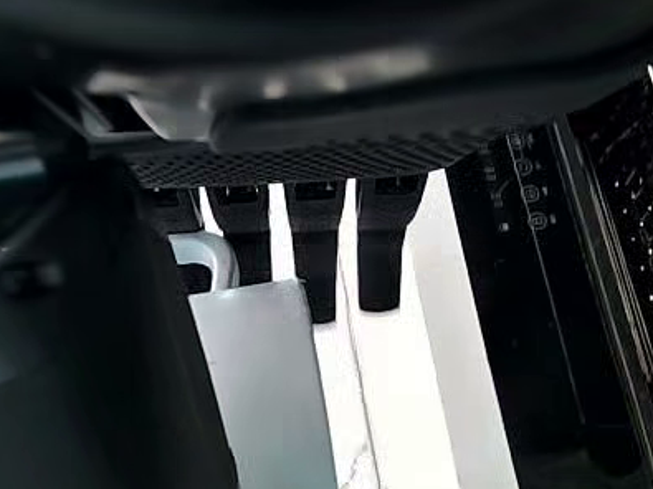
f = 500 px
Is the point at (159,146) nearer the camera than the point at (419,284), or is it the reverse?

The point at (159,146).

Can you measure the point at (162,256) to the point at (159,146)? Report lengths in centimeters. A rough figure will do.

2 cm.

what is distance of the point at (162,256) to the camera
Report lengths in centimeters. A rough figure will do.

6 cm.

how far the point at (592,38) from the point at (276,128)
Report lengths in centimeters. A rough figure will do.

3 cm.

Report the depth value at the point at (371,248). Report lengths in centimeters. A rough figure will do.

13 cm.

